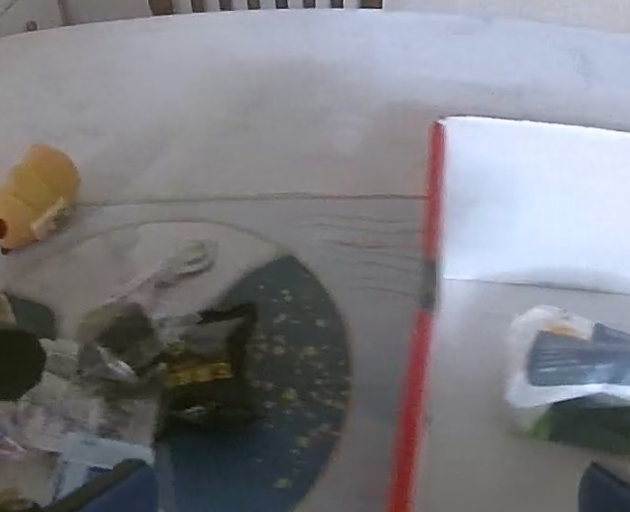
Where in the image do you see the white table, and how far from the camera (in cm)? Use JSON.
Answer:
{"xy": [226, 90], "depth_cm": 46.9}

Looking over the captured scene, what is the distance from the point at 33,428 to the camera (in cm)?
25.5

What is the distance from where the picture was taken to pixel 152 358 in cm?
27.4

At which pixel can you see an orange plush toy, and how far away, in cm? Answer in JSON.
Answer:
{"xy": [32, 199], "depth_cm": 36.2}

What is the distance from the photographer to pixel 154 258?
1.180ft

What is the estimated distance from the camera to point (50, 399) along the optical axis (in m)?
0.261

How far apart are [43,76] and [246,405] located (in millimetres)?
450

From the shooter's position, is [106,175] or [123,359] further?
[106,175]

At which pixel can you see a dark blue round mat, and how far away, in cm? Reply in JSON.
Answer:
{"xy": [289, 343], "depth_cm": 30.6}

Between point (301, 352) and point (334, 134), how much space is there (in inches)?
7.22

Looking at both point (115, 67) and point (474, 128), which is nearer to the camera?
point (474, 128)

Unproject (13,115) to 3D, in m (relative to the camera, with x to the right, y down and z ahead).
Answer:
(-0.299, -0.143, 0.493)

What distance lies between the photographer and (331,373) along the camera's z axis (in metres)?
0.292

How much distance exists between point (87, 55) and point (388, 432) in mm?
494

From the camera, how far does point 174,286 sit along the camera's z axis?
0.339 m

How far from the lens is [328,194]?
1.239ft

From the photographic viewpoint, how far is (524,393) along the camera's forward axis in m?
0.215

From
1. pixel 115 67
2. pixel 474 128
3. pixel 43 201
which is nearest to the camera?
pixel 474 128

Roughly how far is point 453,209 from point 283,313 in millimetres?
111

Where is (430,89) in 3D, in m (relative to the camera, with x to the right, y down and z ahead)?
(0.090, -0.135, 0.440)
